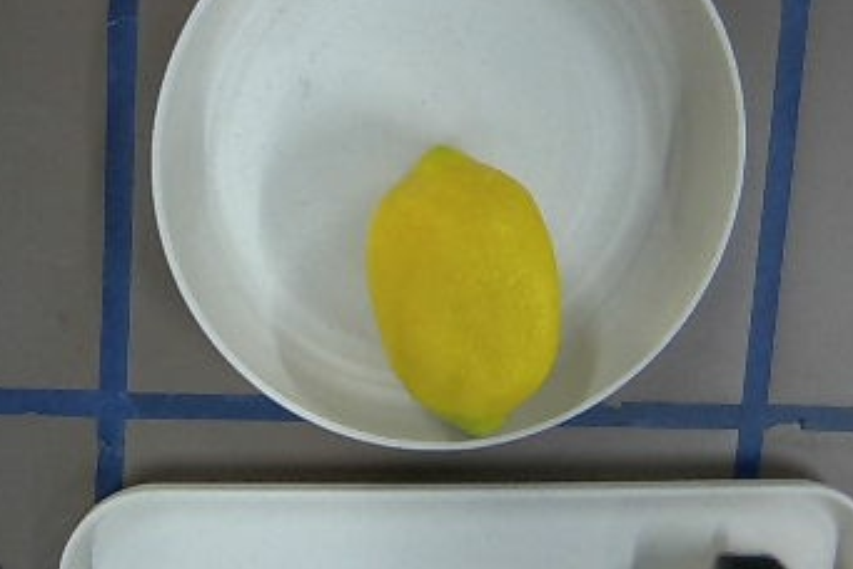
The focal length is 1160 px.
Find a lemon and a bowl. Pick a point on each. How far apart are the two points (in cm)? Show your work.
Lemon: pixel (465, 283), depth ≈ 35.5 cm
Bowl: pixel (480, 6), depth ≈ 39.5 cm
Gap across the image ≈ 9.1 cm
Depth gap = 39.5 - 35.5 = 4.0 cm
Distance = √(gap across the image² + depth gap²) = √(9.1² + 4.0²) = 9.9 cm
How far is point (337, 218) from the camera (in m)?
0.405
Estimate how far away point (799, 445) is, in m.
0.436
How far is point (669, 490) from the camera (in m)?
0.422
